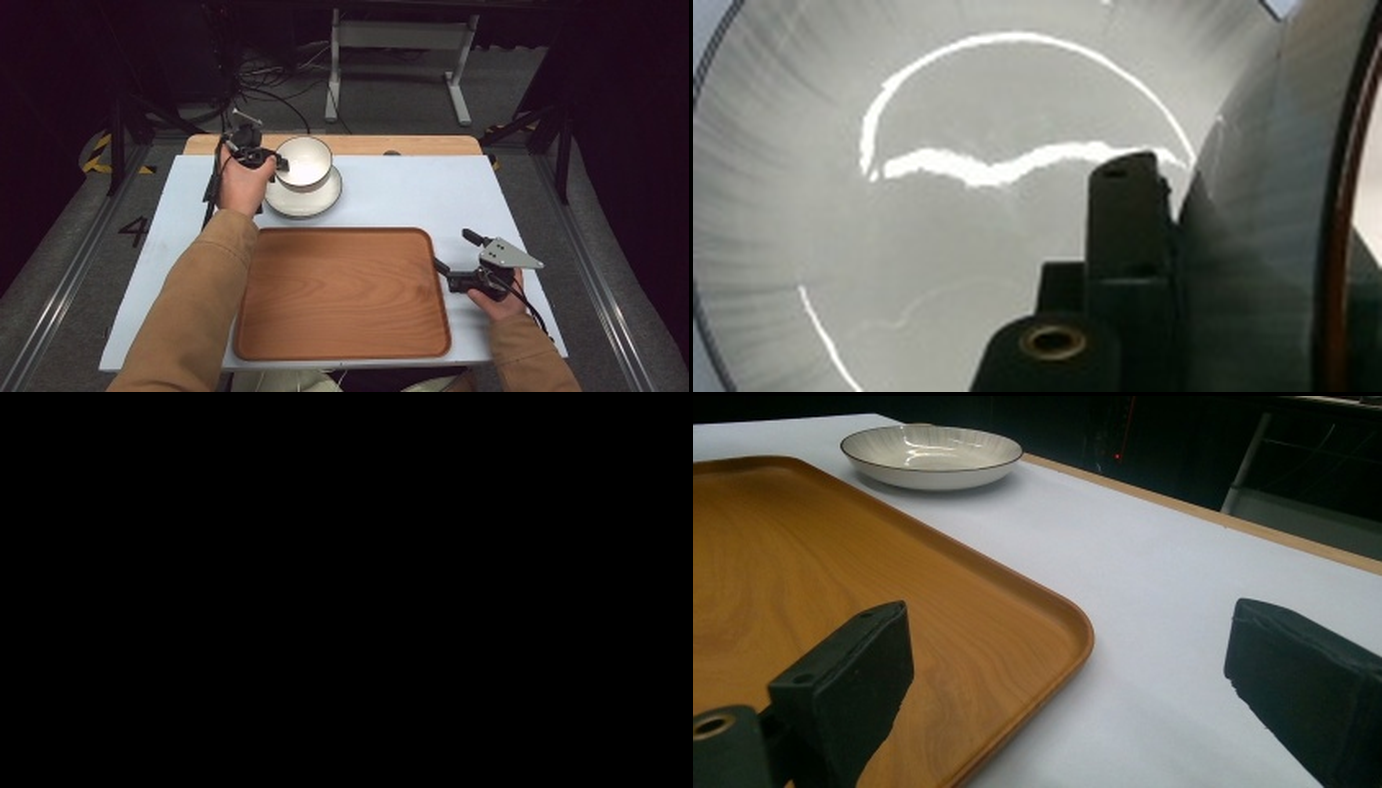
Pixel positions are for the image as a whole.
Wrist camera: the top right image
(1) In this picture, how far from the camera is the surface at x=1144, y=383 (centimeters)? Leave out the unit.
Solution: 8.6
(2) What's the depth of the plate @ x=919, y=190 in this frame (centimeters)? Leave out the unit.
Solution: 21.1
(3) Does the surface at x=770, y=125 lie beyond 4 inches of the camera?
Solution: yes
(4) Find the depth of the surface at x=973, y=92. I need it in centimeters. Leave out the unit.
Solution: 22.3
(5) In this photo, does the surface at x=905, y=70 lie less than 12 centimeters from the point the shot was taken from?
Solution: no
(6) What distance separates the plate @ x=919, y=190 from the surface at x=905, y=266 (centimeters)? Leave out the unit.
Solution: 2.1
